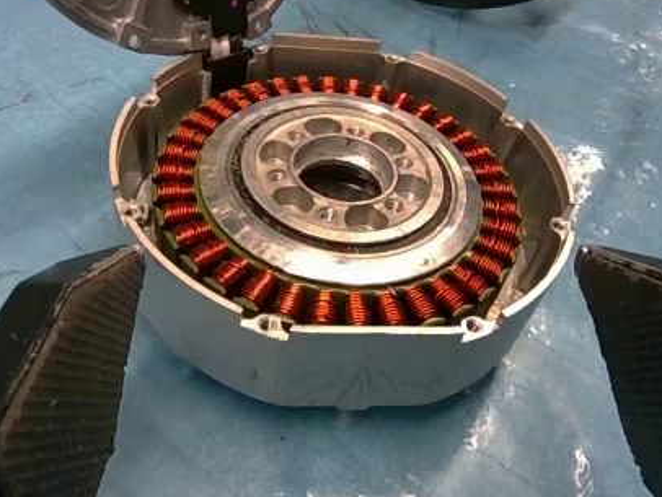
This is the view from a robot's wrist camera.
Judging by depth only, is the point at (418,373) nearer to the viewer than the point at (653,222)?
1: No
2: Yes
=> 2
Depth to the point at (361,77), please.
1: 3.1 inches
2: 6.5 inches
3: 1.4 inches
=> 2
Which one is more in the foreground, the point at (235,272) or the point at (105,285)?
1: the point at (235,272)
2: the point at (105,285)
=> 2
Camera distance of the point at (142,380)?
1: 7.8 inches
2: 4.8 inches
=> 2
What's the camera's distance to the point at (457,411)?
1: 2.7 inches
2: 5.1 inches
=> 2
